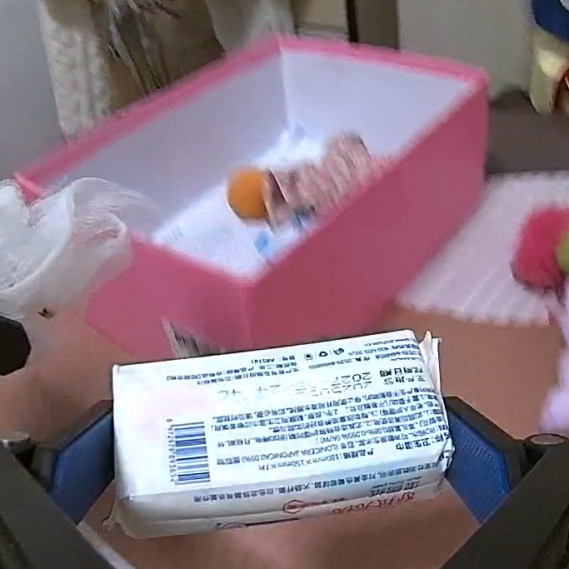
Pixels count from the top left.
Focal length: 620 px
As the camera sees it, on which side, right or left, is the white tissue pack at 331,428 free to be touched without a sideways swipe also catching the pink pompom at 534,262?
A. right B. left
B.
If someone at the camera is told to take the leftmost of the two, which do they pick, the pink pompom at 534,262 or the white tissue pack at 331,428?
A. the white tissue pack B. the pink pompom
A.
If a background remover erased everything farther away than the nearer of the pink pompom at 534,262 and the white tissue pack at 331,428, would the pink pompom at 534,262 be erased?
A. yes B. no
A.
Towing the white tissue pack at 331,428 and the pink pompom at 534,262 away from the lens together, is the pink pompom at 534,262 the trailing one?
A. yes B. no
B.
